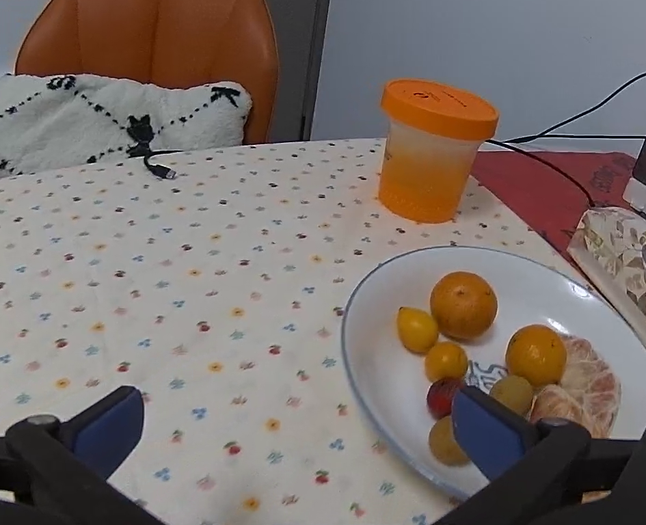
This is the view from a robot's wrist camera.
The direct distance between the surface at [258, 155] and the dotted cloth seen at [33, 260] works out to 9.9 inches.
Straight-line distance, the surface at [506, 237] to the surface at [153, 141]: 22.1 inches.
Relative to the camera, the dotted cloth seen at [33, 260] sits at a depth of 12.8 inches.
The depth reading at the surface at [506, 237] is 17.2 inches.
